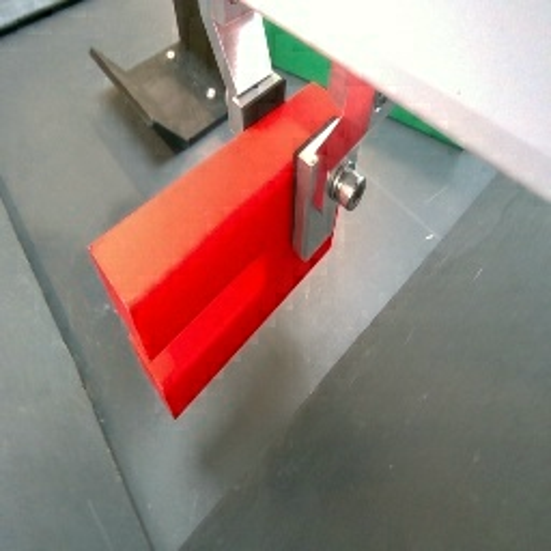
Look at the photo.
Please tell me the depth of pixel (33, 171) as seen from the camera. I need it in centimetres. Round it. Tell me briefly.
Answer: The depth of pixel (33, 171) is 31 centimetres.
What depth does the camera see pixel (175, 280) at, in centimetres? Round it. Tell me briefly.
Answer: Pixel (175, 280) is at a depth of 10 centimetres.
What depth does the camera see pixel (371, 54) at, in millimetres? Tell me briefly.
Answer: Seen from the camera, pixel (371, 54) lies at a depth of 67 millimetres.
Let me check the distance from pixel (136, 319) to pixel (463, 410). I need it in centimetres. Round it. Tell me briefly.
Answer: The distance separating pixel (136, 319) and pixel (463, 410) is roughly 12 centimetres.
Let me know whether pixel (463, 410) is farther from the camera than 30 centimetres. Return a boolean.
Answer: false
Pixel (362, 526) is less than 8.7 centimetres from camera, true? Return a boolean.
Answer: false
